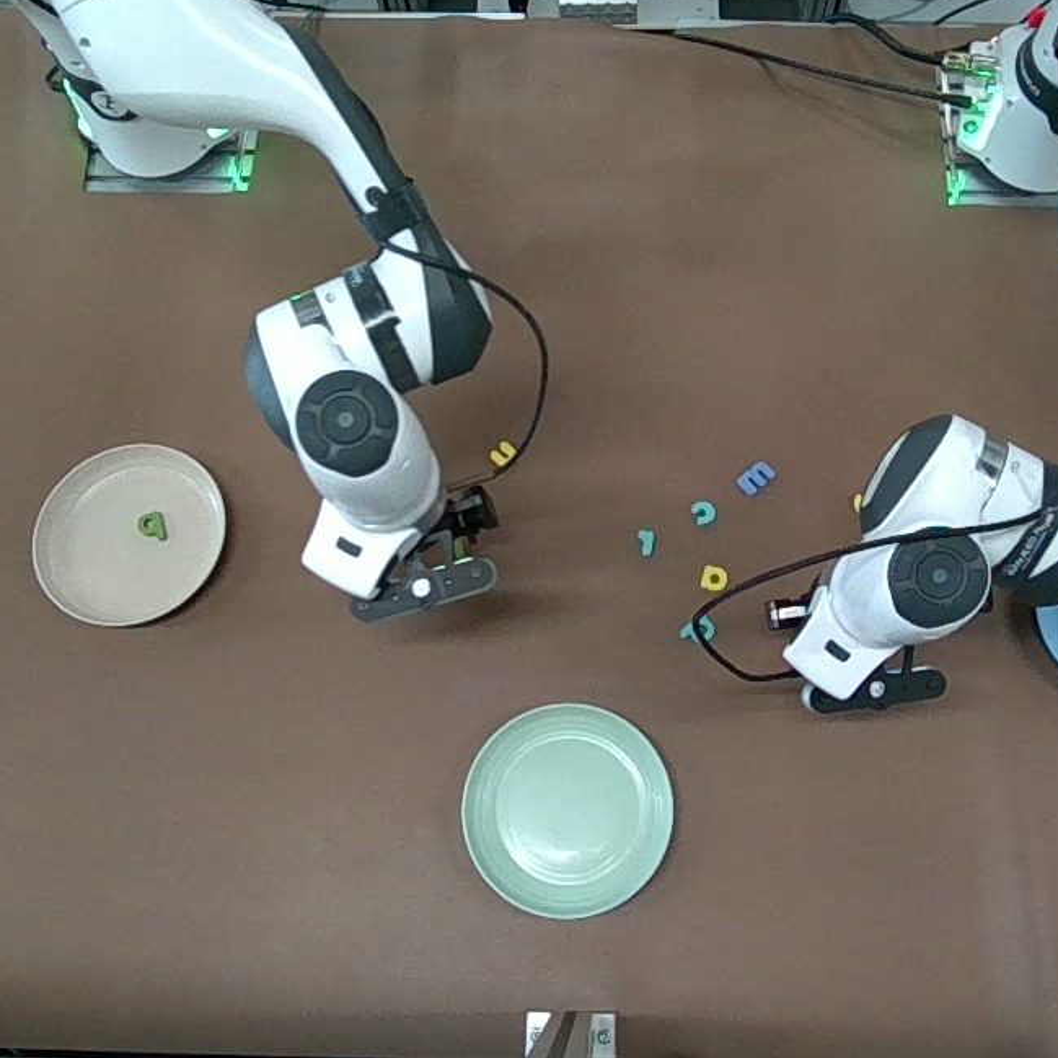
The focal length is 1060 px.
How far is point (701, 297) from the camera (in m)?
1.214
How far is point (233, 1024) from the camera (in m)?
0.968
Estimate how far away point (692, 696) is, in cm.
106.9
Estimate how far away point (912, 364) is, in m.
1.191
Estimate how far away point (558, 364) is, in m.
1.191
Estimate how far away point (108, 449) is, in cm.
115.1
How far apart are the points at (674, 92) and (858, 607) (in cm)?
79.6
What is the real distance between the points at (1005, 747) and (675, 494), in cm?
41.7
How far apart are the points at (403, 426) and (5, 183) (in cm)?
87.7
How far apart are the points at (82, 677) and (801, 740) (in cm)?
72.7
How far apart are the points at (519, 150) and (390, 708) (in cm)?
67.8
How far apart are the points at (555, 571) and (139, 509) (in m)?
0.442
